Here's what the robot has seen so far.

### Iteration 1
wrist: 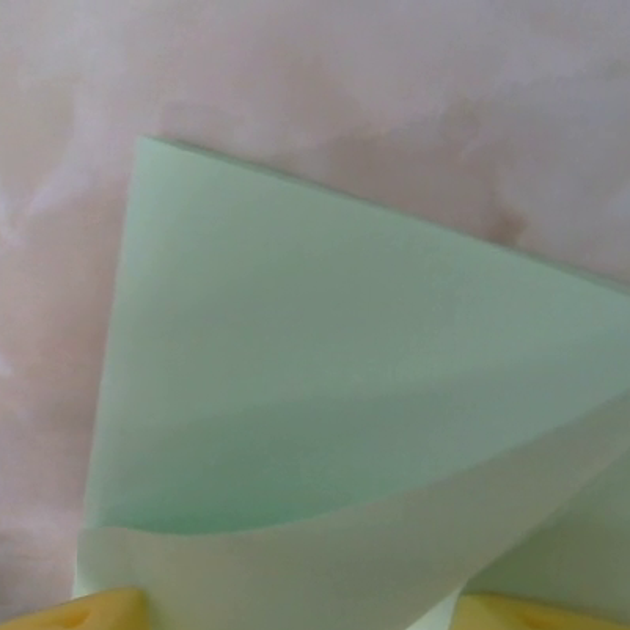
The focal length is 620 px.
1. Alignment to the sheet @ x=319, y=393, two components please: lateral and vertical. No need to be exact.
right: 2 millimetres, up: 33 millimetres

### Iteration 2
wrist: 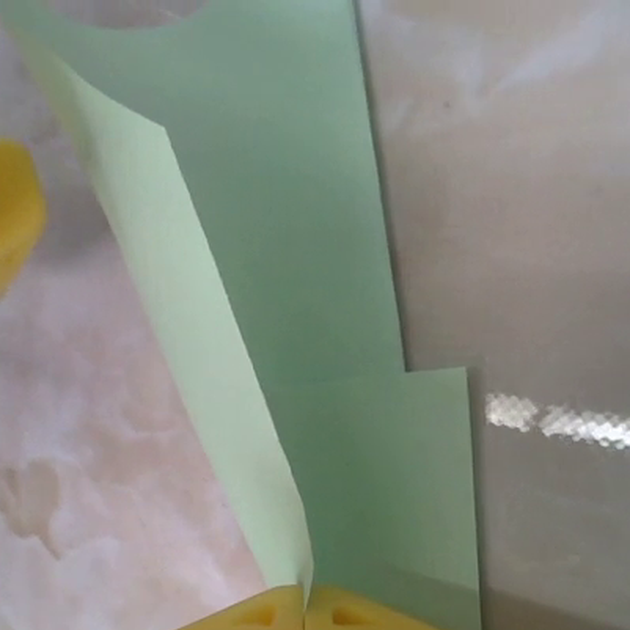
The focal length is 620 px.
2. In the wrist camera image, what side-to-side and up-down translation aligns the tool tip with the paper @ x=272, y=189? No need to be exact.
left: 6 millimetres, up: 55 millimetres
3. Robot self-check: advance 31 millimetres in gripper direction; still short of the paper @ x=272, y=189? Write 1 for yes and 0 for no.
1

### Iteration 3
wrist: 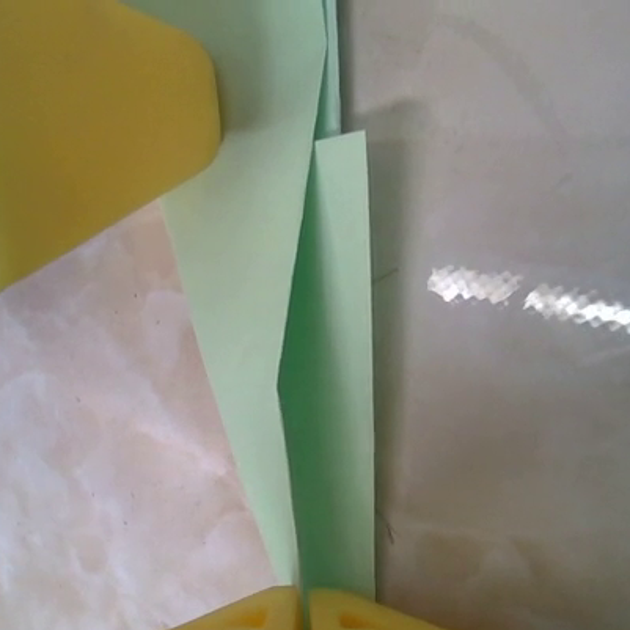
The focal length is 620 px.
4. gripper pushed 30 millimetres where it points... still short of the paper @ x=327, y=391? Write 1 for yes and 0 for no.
0

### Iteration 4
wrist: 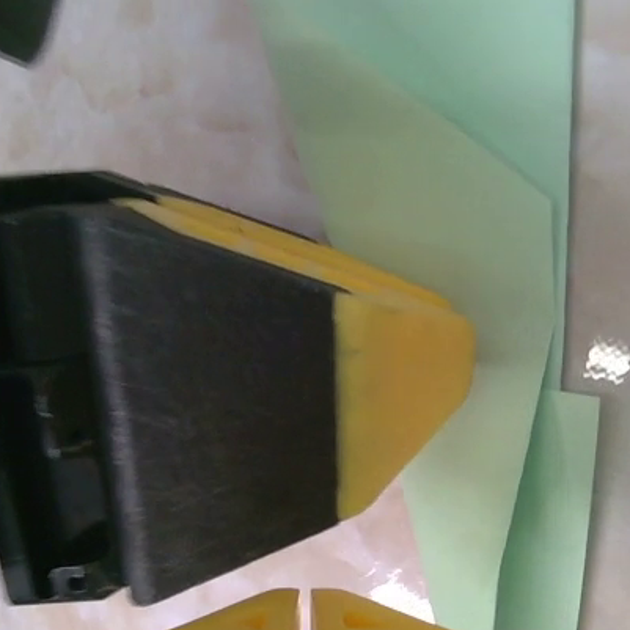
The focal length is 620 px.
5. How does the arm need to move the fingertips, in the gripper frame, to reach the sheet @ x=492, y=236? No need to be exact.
right: 37 millimetres, up: 45 millimetres, forward: 55 millimetres

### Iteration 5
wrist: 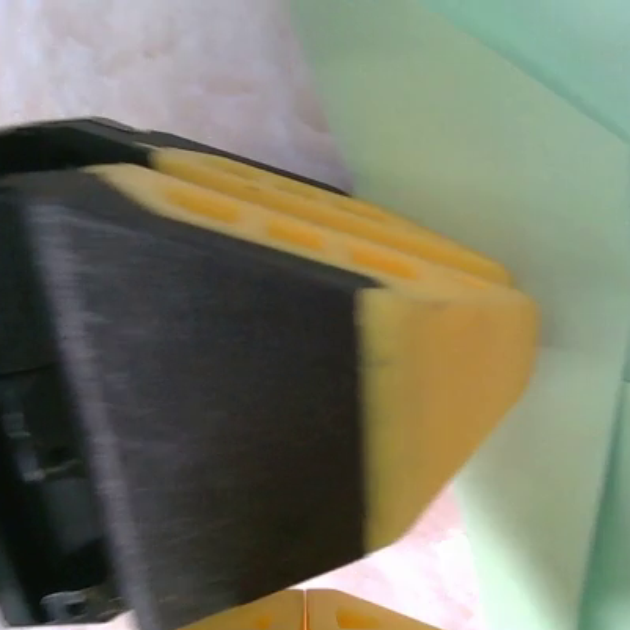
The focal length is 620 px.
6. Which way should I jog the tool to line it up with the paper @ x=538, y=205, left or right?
right

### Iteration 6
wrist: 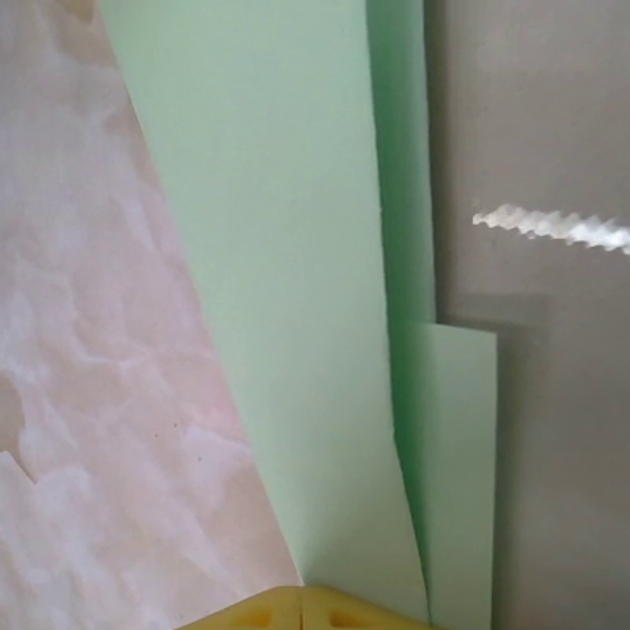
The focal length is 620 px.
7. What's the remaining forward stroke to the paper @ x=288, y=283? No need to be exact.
approximately 12 millimetres
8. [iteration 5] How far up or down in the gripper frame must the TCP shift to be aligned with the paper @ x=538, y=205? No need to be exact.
up: 55 millimetres
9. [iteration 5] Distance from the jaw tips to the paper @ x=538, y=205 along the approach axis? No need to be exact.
approximately 37 millimetres
